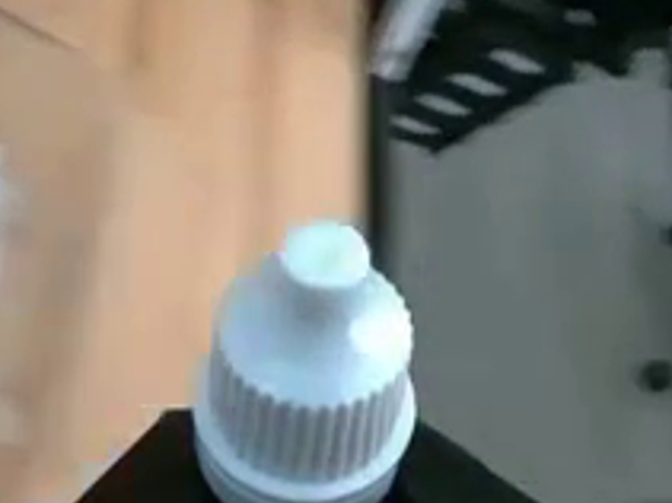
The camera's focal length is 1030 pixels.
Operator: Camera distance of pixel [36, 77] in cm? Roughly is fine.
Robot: 59
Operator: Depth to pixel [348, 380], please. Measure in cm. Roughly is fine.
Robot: 8
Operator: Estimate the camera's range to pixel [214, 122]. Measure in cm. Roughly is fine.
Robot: 66
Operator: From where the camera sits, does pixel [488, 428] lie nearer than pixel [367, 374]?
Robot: no
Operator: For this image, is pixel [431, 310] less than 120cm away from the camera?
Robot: no
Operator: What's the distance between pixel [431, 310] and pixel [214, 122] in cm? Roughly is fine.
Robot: 127
